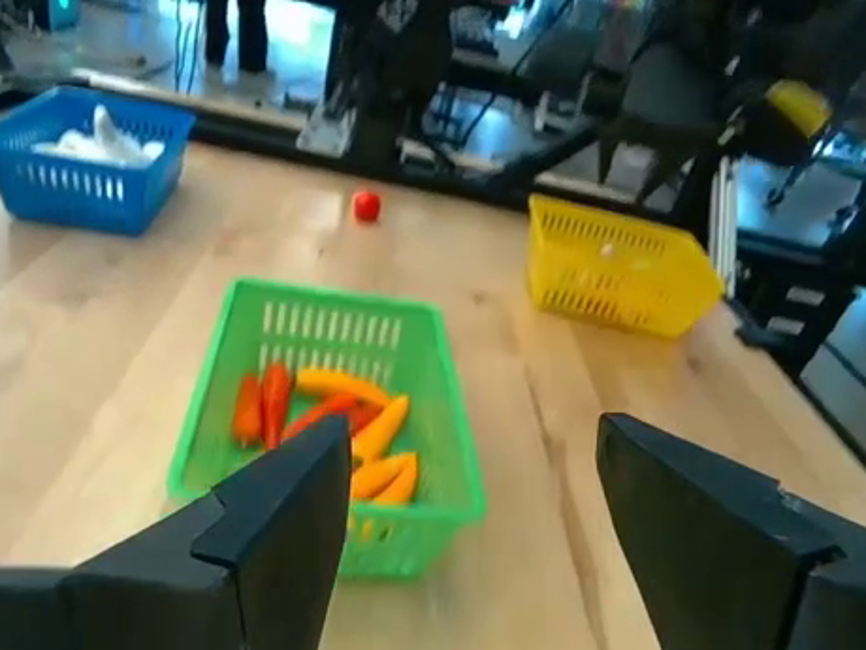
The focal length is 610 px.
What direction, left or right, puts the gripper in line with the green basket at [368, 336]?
left
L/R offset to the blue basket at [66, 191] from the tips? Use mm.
255 millimeters left
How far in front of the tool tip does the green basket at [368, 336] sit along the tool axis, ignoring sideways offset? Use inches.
8.9 inches
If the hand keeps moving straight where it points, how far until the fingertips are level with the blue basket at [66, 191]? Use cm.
33.0 centimeters
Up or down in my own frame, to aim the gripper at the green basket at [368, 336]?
down
